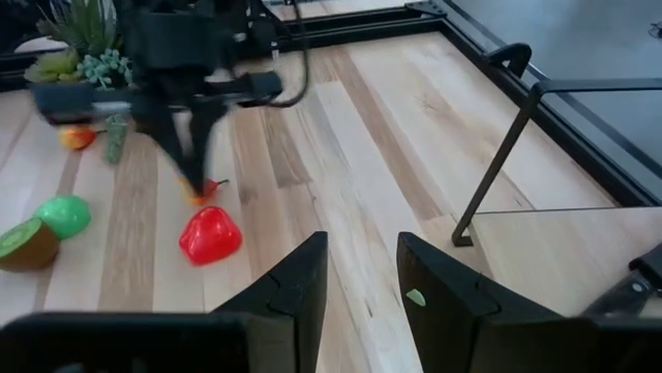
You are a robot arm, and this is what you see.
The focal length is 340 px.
Along the gripper's pointing direction, the red toy fruit at [210, 239] lies ahead of the fingertips by 0.18 meters.
The lateral offset of the red toy fruit at [210, 239] from the gripper fingertips is 0.12 meters left.
